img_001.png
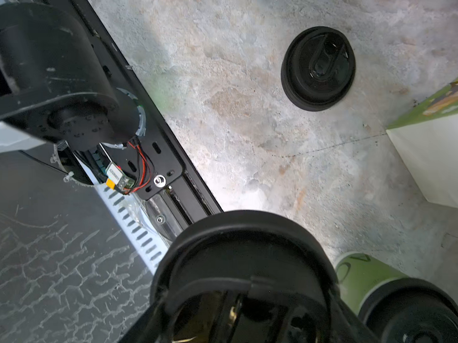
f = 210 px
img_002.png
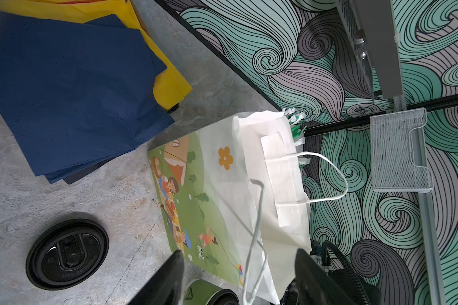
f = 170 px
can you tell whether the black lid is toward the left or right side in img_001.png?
Right
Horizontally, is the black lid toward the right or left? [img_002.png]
Left
